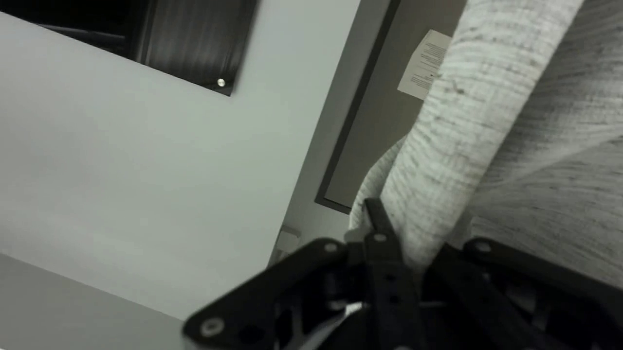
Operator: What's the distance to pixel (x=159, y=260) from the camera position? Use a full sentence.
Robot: The range from the camera to pixel (x=159, y=260) is 1.42 meters.
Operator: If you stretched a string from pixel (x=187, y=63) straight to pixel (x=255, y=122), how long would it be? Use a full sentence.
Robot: A straight line from pixel (x=187, y=63) to pixel (x=255, y=122) would be 0.31 meters long.
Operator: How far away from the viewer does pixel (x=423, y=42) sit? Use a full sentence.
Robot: The range from the camera to pixel (x=423, y=42) is 1.38 meters.
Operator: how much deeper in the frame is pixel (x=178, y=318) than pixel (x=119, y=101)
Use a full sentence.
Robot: The distance from the camera to pixel (x=178, y=318) exceeds that to pixel (x=119, y=101) by 0.20 meters.
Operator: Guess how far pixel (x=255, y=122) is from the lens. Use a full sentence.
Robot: From the viewpoint of this photo, pixel (x=255, y=122) is 1.29 meters away.
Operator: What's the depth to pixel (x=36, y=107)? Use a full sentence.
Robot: The depth at pixel (x=36, y=107) is 1.31 meters.
